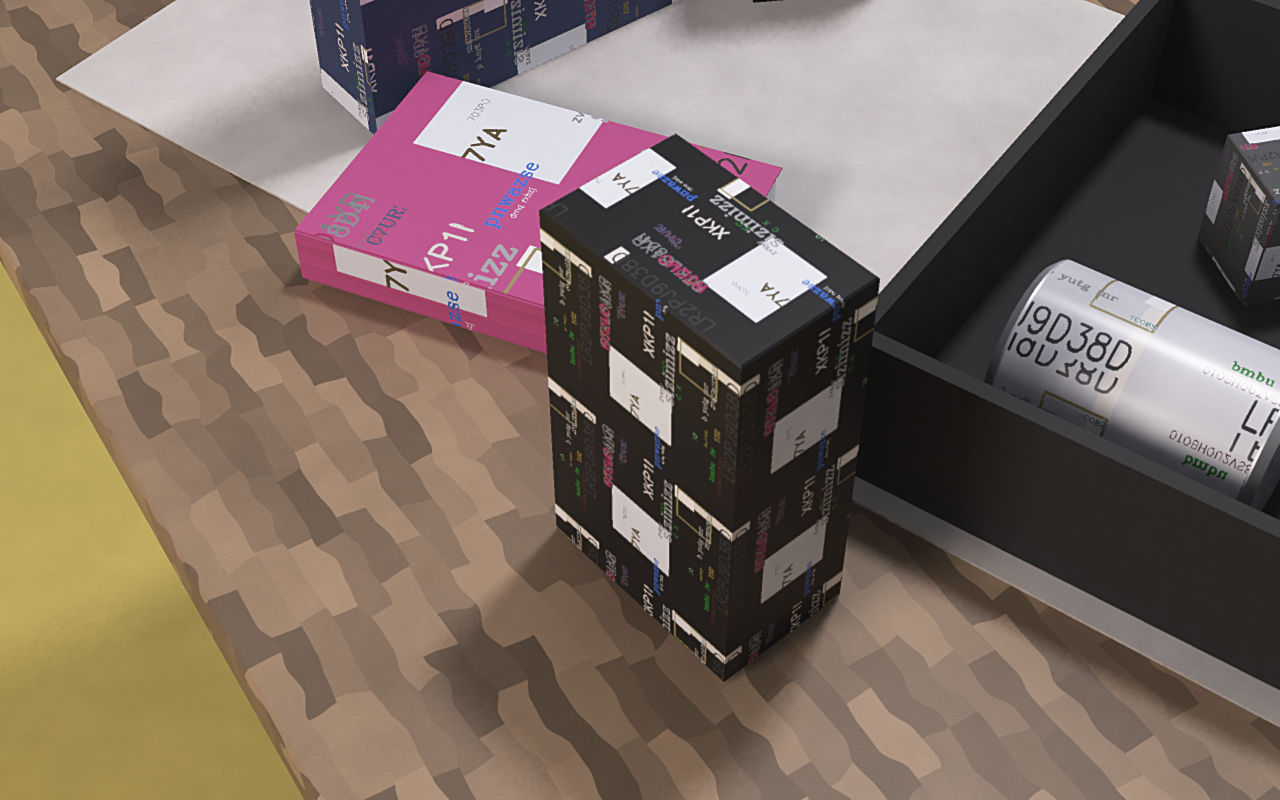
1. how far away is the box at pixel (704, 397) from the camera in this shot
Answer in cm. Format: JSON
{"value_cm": 58.4}
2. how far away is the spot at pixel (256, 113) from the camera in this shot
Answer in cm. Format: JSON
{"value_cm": 90.7}
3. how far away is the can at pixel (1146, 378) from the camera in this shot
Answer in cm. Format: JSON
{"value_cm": 68.6}
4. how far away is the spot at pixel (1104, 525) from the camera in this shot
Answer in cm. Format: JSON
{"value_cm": 67.7}
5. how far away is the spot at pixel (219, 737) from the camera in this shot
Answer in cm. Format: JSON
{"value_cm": 146.2}
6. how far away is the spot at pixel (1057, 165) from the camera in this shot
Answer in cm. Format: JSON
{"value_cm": 81.9}
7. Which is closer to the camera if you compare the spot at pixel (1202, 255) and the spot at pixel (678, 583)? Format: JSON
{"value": "spot at pixel (678, 583)"}
